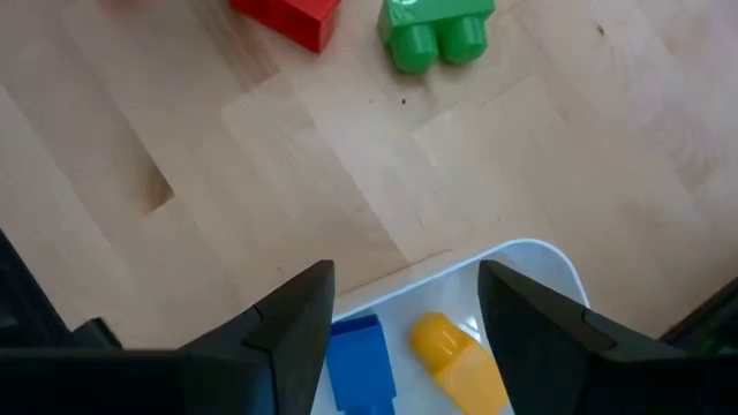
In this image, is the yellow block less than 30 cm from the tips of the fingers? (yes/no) Yes
